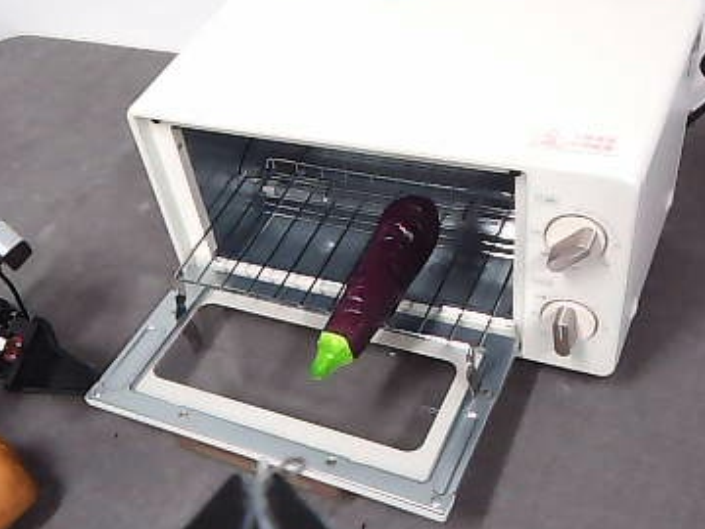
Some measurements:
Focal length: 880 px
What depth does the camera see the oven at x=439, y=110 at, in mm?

Its depth is about 577 mm.

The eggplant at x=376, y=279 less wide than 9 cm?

yes

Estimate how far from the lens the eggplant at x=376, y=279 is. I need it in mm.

I'd say 615 mm.

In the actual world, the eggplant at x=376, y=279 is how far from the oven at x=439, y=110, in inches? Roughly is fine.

~5 in

